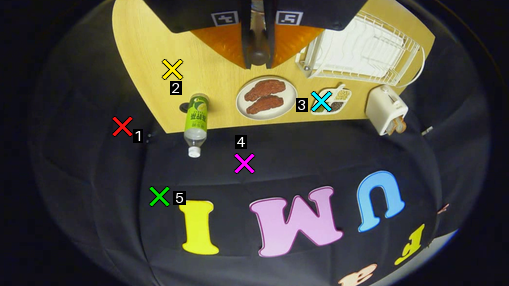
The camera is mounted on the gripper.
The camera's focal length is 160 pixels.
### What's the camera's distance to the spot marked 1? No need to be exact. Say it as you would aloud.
Five hundred fifty-seven millimetres

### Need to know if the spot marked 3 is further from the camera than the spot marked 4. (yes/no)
No

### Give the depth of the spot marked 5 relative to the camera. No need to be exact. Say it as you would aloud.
Five hundred ninety-two millimetres

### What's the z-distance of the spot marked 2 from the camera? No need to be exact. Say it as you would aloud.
Three hundred twenty-four millimetres

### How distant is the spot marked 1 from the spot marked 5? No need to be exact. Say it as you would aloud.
Four hundred sixteen millimetres

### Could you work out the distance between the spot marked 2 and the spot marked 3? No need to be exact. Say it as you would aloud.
Four hundred ninety-five millimetres

